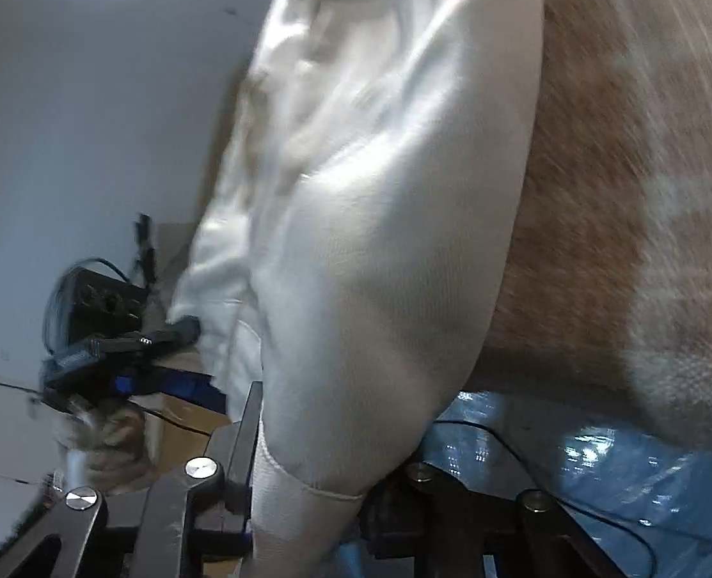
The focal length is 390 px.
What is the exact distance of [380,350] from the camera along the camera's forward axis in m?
0.072

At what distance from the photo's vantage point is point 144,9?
165.6 centimetres

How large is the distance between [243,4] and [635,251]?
7.703 ft

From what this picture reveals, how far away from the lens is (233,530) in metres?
0.068

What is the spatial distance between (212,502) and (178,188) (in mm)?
2558

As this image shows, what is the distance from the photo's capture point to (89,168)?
186.7cm

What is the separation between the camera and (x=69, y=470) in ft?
0.735

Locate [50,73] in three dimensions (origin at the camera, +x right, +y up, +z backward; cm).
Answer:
(-173.2, 130.0, -154.7)

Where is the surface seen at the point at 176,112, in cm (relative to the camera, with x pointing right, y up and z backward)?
(-111.9, 115.1, -218.0)

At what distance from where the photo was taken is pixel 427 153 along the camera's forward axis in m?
0.066

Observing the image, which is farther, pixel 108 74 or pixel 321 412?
pixel 108 74

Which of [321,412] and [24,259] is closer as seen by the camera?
[321,412]

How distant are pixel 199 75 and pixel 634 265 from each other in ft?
9.109

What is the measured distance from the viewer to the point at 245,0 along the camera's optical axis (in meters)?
1.675

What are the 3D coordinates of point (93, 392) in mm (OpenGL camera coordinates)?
(-221, -90, -275)

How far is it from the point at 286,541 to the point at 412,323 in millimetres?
56

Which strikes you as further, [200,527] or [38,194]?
[38,194]

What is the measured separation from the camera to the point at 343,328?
71 mm

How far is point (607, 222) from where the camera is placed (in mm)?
78

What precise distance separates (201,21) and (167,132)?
75.8cm

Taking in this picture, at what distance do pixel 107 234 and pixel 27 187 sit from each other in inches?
23.56
